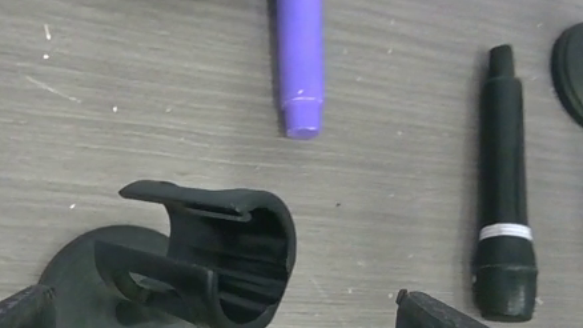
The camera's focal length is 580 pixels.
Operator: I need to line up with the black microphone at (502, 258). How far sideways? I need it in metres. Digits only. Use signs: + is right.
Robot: +0.203
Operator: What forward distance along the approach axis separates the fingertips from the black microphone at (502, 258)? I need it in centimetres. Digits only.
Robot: 18.0
